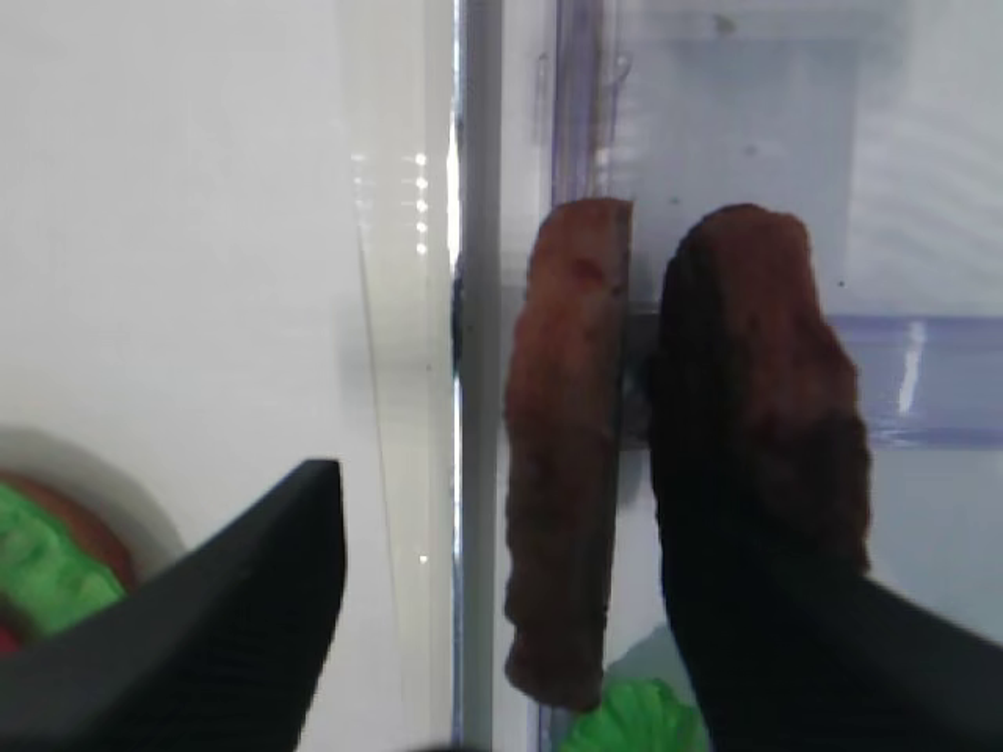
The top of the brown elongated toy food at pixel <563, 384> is 90 millimeters above the tabletop.
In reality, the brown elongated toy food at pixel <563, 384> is 15 millimeters wide.
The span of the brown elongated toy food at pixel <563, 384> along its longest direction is 83 millimeters.
